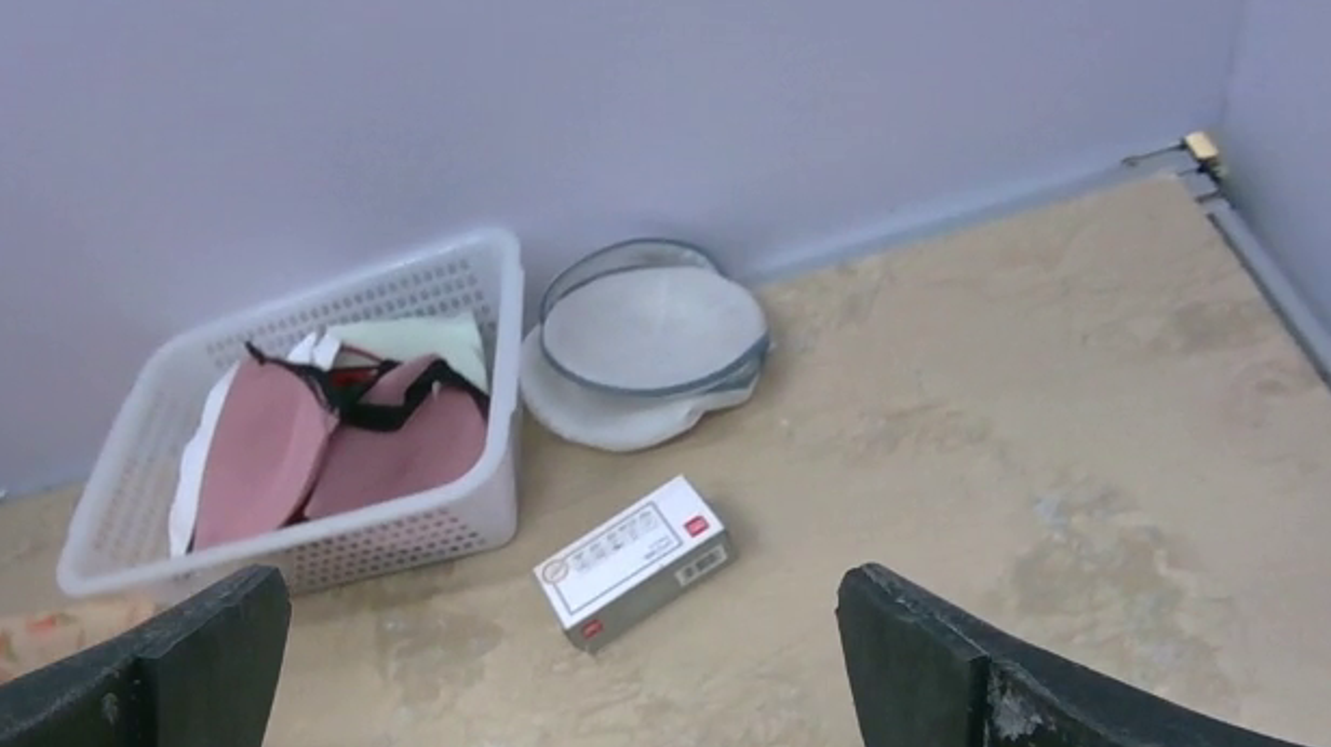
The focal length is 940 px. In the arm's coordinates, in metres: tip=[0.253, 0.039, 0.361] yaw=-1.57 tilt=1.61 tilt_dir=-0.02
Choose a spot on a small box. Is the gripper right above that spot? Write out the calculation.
Small box: at (657, 547)
Going straight down, the gripper lands: below the picture
Error right in the picture ≈ -0.072 m
Error up in the picture ≈ 0.253 m
Picture right, in the arm's axes = (cos(yaw), sin(yaw)) = (cos(-1.57), sin(-1.57)) = (0.001, -1.000)
Picture up, in the arm's axes = (-sin(yaw), cos(yaw)) = (1.000, 0.001)
Move = error right · picture right + error up · picture up = -0.072 · (0.001, -1.000) + 0.253 · (1.000, 0.001) = (0.253, 0.072) m
New position = tip + move = (0.253, 0.039) + (0.253, 0.072) = (0.506, 0.111) m
Distance to move = √(0.253² + 0.072²) = 0.263 m
Lined up (within 0.02 m)? 0.263 ≥ 0.02, so no
